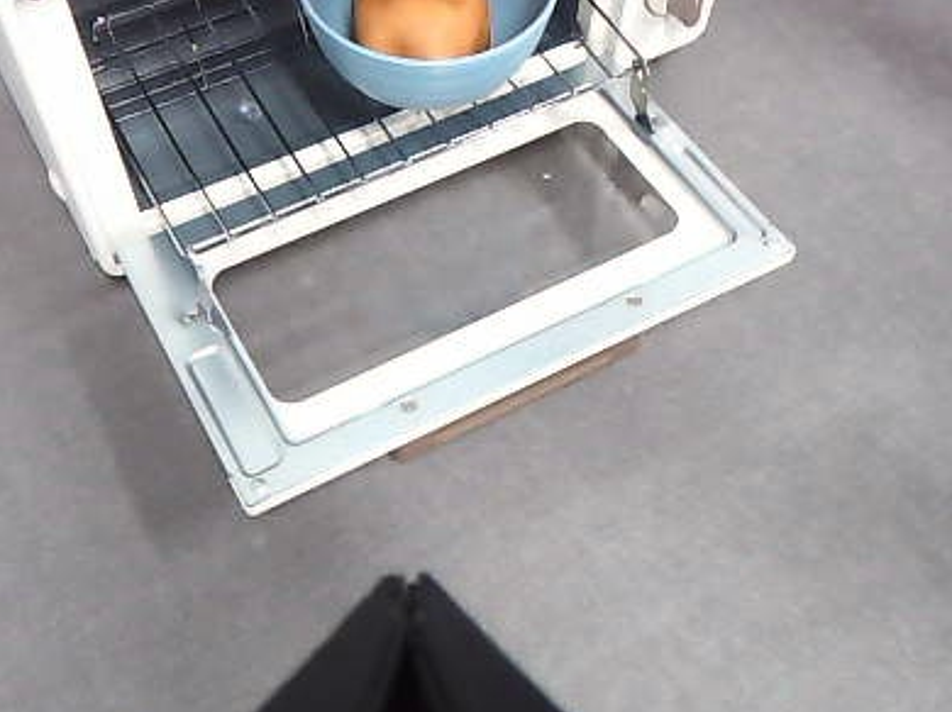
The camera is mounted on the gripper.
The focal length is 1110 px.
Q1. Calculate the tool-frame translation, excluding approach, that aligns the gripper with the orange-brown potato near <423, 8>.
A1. Right by 0.3 inches, up by 2.2 inches.

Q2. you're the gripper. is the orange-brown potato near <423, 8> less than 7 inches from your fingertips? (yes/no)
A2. No.

